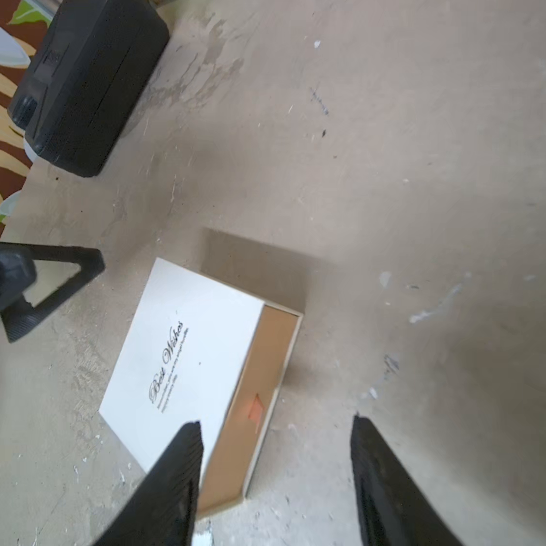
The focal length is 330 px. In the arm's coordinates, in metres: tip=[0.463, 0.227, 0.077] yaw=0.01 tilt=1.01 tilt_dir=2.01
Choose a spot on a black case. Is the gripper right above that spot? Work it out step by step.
Black case: pixel (96, 58)
Going straight down, the gripper lands at: (354, 431)
Offset right in the picture ≈ -0.215 m
Offset up in the picture ≈ 0.306 m
Picture right, in the arm's axes = (cos(yaw), sin(yaw)) = (cos(0.01), sin(0.01)) = (1.000, 0.010)
Picture up, in the arm's axes = (-sin(yaw), cos(yaw)) = (-0.010, 1.000)
Move = offset right × picture right + offset up × picture up = -0.215 × (1.000, 0.010) + 0.306 × (-0.010, 1.000) = (-0.218, 0.304) m
Goal = tip + move = (0.463, 0.227) + (-0.218, 0.304) = (0.245, 0.531) m
Distance to move = √((-0.218)² + 0.304²) = 0.374 m
Lined up (within 0.02 m)? 0.374 ≥ 0.02, so no
